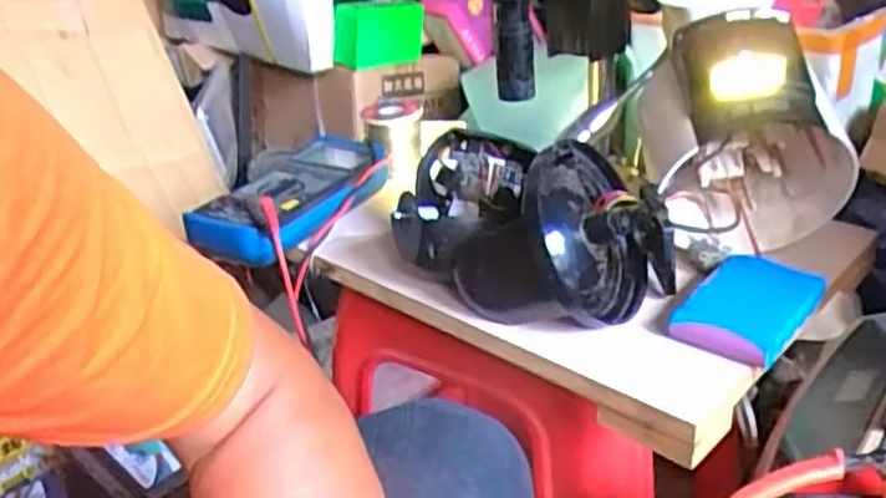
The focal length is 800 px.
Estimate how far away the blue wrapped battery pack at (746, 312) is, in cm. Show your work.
Opposite edges: (667, 333), (825, 280)
Actual size ~ 11.5 cm
Apparent size = sqrt((825 - 667)**2 + (333 - 280)**2) = 167 px
Distance = focal length * actual size / apparent size = 800 * 11.5 / 167 = 55.1 cm
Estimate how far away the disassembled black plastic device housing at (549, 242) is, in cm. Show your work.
Opposite edges: (390, 219), (673, 245)
Actual size ~ 21.6 cm
Apparent size = sqrt((673 - 390)**2 + (245 - 219)**2) = 284 px
Distance = focal length * actual size / apparent size = 800 * 21.6 / 284 = 60.8 cm
